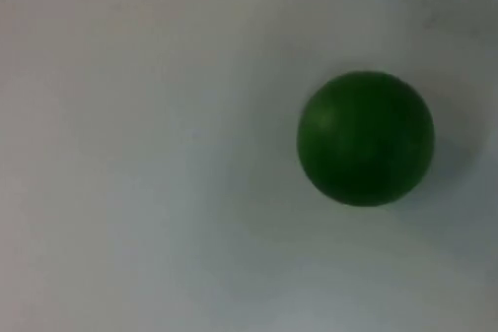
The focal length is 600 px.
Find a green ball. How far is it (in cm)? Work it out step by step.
Position in the image: (367, 124)
Edges: (298, 138), (434, 138)
Apparent size = 434 - 298 = 136 px
True size: about 4.4 cm
Distance = focal length * true size / apparent size = 600 * 4.4 / 136 = 19.4 cm
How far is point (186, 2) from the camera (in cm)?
22.4
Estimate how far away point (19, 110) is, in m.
0.227
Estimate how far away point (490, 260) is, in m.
0.227
